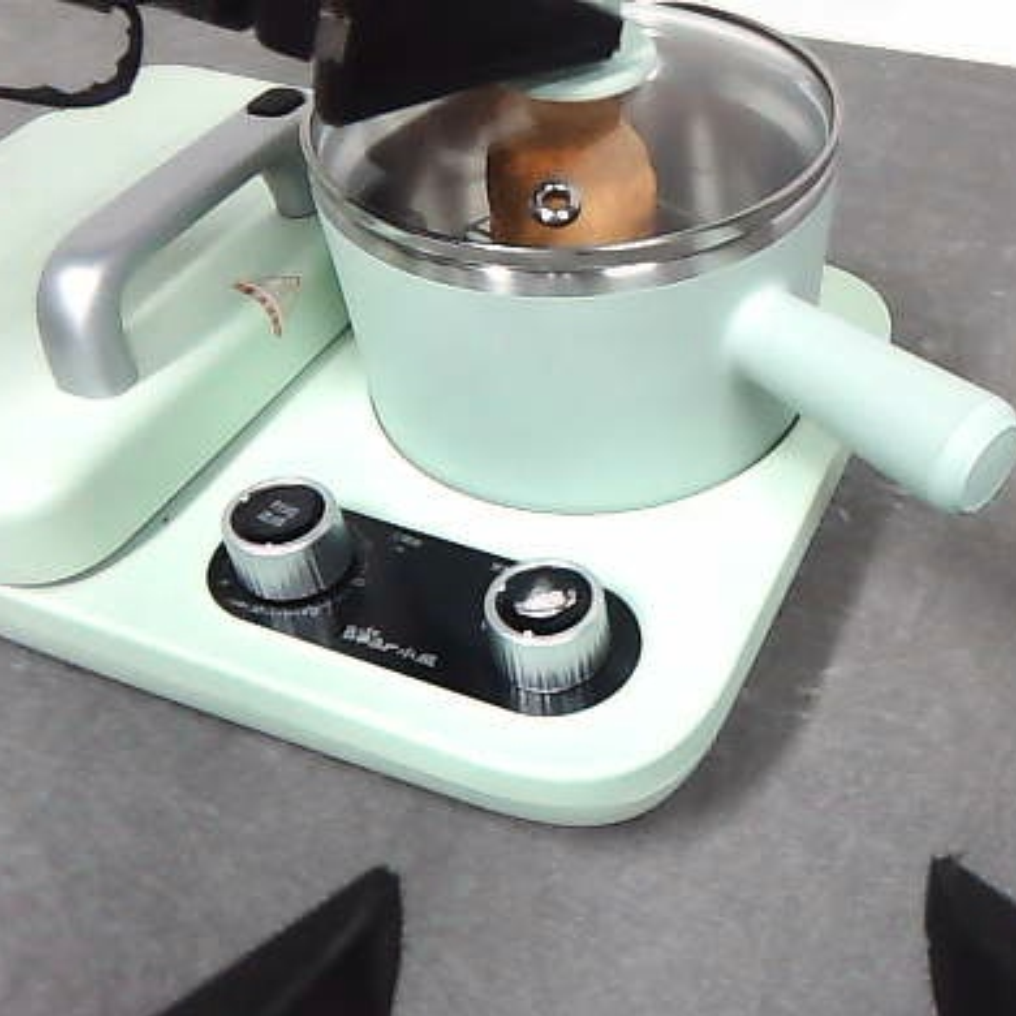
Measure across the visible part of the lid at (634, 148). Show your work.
Real size ≈ 15.0 cm
Edges: (366, 247), (826, 79)
Size in the image = √((826 − 366)² + (247 − 79)²) = 490 px
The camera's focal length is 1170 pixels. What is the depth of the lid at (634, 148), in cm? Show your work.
Depth = focal length × real size ÷ size in the image = 1170 × 15.0 ÷ 490 = 35.8 cm
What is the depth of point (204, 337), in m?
0.37
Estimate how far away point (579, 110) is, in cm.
34.9
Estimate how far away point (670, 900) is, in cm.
34.1
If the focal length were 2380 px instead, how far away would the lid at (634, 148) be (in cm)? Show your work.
Depth = focal length × real size ÷ size in the image = 2380 × 15.0 ÷ 490 = 72.9 cm
